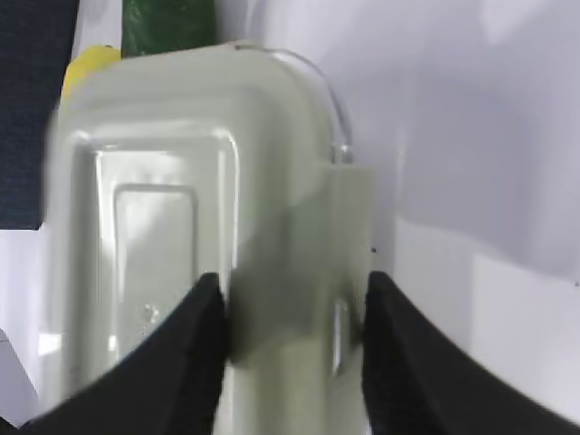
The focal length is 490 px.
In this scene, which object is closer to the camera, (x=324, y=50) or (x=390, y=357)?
(x=390, y=357)

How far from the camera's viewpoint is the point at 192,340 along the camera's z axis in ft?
0.29

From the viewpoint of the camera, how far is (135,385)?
76 mm

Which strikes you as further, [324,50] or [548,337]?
[324,50]

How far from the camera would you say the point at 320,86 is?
0.17 m

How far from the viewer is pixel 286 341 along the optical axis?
106 millimetres

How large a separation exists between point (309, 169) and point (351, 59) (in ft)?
0.22

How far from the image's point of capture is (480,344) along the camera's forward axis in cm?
13.1

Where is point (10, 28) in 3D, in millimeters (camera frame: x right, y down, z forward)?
(-174, -118, 310)

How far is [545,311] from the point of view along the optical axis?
11.9 centimetres

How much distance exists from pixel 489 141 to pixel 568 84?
0.02 metres

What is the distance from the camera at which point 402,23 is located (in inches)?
5.60

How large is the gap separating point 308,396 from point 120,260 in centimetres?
7.1

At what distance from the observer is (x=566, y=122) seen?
4.44 inches

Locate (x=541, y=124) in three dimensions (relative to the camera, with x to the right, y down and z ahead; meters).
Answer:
(0.060, -0.022, 0.117)

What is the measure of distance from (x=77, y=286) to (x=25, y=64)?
0.23 m
